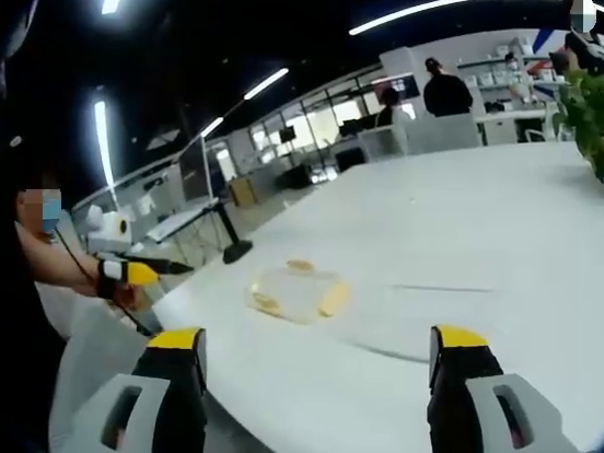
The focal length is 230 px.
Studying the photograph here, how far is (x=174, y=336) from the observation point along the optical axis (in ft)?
0.29

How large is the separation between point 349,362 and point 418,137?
4.722 ft

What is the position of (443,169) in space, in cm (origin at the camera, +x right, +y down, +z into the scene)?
(50.3, -20.4, 69.7)

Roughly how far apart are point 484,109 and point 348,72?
10.844ft

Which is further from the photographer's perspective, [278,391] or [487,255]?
[487,255]

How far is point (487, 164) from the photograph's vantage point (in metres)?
0.57

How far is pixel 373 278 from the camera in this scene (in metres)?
0.34

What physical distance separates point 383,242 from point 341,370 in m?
0.27

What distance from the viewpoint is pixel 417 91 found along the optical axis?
8.506ft

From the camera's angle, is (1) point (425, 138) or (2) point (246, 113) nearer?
(1) point (425, 138)

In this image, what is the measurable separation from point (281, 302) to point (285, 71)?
4.88 metres

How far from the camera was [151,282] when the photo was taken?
241 mm

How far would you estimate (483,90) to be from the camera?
9.635 ft

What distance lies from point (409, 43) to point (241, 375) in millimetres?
5714

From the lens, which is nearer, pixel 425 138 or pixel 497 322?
pixel 497 322

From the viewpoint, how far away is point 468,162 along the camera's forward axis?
664mm

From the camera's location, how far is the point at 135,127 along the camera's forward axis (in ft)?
10.63

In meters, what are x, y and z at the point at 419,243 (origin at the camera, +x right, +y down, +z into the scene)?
(0.208, 0.031, 0.373)

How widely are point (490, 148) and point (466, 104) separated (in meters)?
1.61

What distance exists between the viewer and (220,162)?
5105 mm

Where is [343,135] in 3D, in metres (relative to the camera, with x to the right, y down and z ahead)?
(0.861, -1.951, 4.623)

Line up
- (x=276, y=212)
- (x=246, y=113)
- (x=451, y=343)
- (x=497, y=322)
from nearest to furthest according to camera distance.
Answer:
1. (x=451, y=343)
2. (x=497, y=322)
3. (x=276, y=212)
4. (x=246, y=113)

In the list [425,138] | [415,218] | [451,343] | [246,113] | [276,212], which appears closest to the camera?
[451,343]
